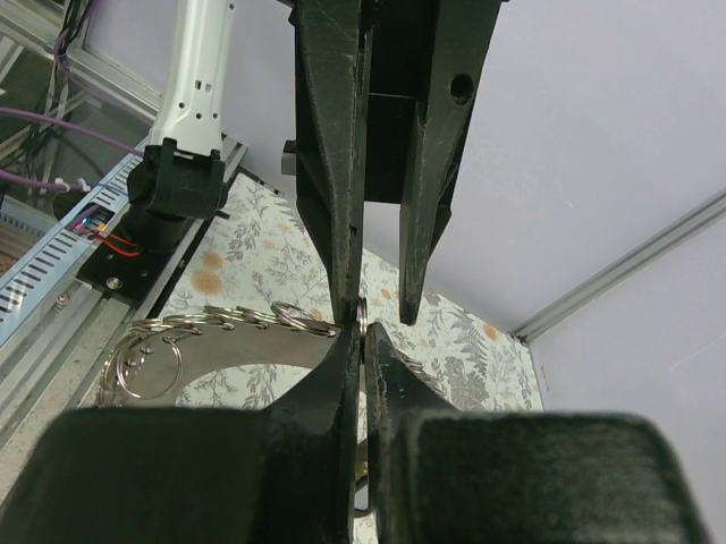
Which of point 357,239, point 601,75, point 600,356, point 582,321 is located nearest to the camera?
point 357,239

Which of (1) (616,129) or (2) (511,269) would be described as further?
(2) (511,269)

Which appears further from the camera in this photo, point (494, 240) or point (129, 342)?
point (494, 240)

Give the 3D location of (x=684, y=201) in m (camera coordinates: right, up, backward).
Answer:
(0.568, 0.136, -0.785)

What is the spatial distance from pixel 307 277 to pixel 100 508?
2.141ft

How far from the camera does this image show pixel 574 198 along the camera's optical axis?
80.0 cm

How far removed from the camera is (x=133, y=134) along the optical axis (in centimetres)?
66.5

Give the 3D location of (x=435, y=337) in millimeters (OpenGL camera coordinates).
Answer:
(120, -106, -787)

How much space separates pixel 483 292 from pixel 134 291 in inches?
27.55

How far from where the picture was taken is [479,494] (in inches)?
1.20

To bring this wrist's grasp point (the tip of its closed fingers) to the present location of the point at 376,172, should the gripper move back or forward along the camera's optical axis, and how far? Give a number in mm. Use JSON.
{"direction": "forward", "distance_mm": 45}

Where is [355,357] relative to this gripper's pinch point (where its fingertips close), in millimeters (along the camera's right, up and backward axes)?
(-2, -2, 35)

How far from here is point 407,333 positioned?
74.5 cm

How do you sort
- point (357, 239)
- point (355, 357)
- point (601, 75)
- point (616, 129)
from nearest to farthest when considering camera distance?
point (355, 357), point (357, 239), point (601, 75), point (616, 129)

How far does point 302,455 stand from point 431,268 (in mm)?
905

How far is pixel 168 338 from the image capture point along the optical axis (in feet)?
0.51

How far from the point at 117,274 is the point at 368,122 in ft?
1.36

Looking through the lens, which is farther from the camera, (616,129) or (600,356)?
(600,356)

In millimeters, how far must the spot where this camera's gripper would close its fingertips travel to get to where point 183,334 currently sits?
64

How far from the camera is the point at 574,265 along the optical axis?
89.9 cm

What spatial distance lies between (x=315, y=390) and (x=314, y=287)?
0.59m

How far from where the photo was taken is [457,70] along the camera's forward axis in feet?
0.48

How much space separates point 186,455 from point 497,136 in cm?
78.0

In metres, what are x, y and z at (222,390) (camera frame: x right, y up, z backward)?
(-0.158, -0.124, -0.485)

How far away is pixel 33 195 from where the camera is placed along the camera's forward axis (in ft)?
1.59

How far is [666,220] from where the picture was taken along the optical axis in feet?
2.67

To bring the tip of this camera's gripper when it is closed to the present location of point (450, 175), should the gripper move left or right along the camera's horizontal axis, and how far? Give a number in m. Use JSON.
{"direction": "right", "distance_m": 0.031}
